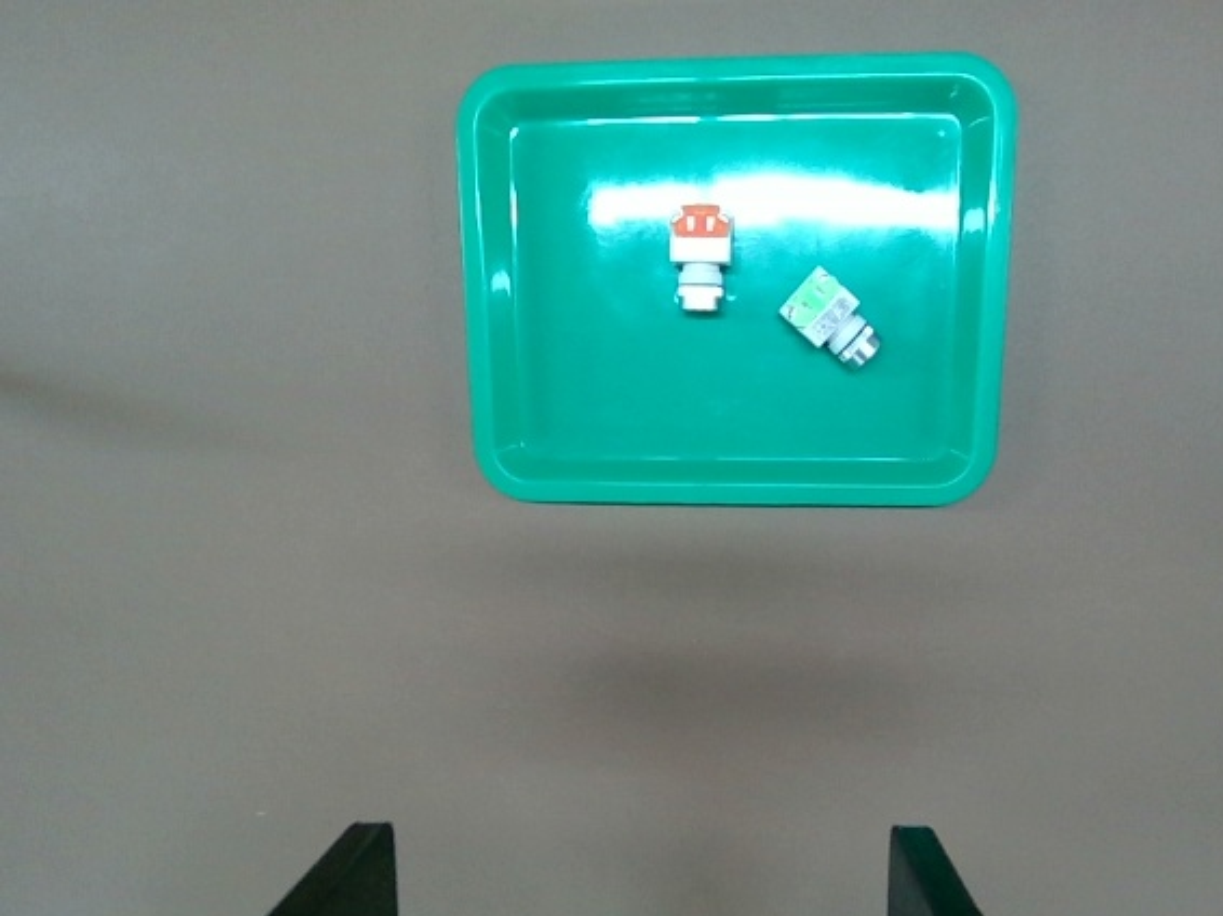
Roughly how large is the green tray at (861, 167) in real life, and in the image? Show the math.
True size ≈ 33.0 cm
Edges: (465, 279), (1005, 279)
Apparent size = 1005 − 465 = 540 px
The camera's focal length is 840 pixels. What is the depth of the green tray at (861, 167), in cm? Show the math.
Distance = focal length × true size ÷ apparent size = 840 × 33.0 ÷ 540 = 51.3 cm
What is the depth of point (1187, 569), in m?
0.552
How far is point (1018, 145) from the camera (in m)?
0.506
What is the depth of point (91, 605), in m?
0.620
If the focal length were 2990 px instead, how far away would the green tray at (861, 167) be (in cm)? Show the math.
Distance = focal length × true size ÷ apparent size = 2990 × 33.0 ÷ 540 = 182.7 cm
